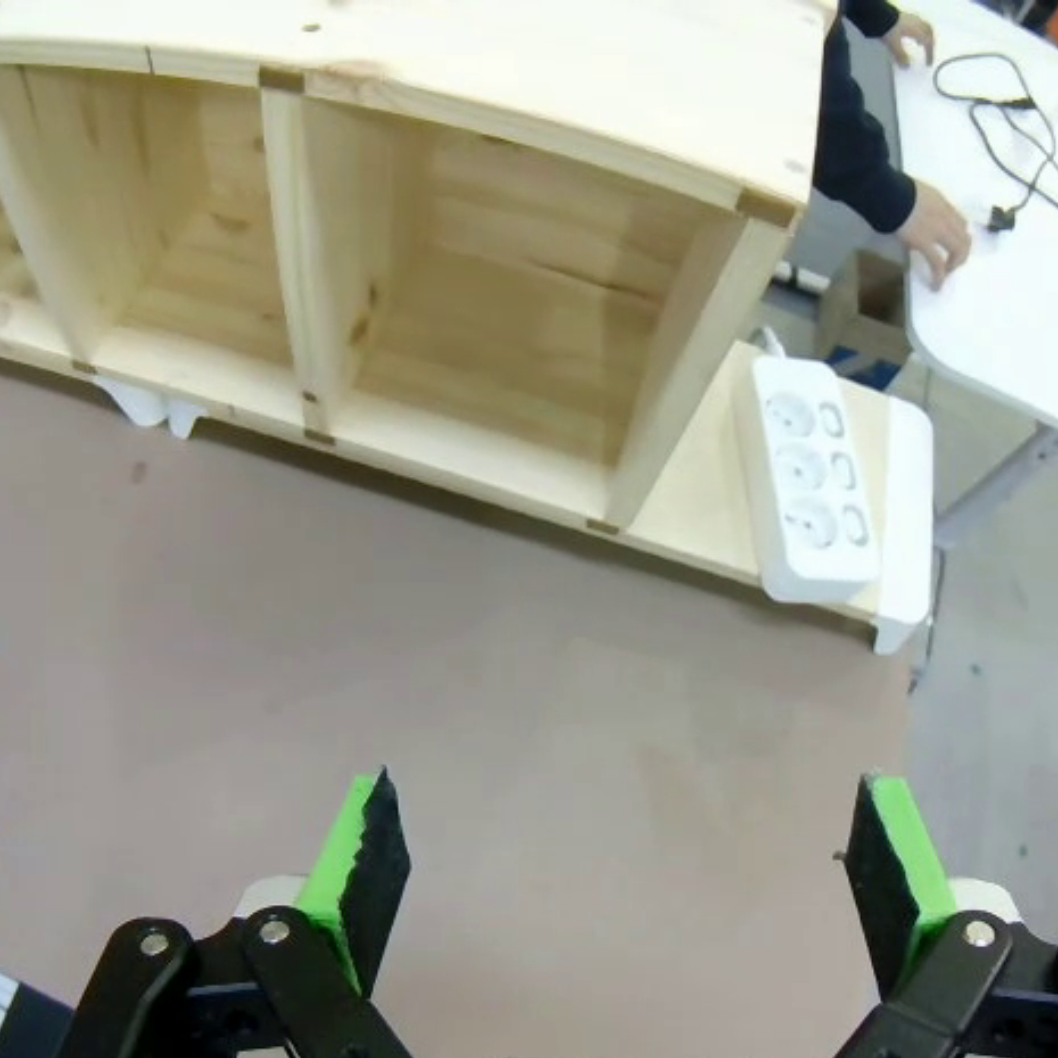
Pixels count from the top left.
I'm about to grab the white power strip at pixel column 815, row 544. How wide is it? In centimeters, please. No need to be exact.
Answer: 8 cm.
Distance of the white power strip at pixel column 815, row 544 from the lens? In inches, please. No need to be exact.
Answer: 20 in.
